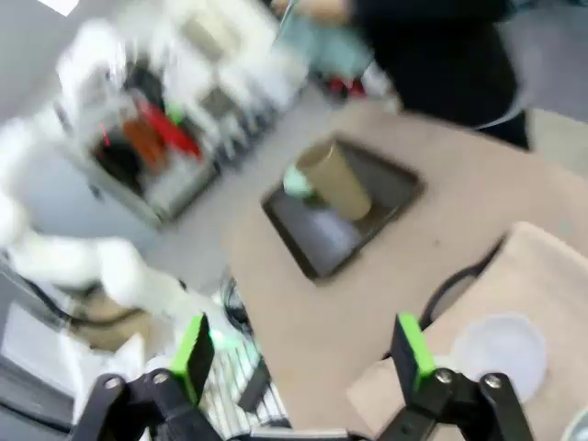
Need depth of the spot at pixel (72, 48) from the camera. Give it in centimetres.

277.0

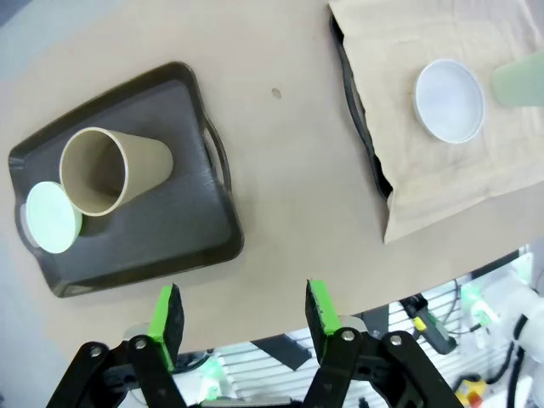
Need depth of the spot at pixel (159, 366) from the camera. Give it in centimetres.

8.6

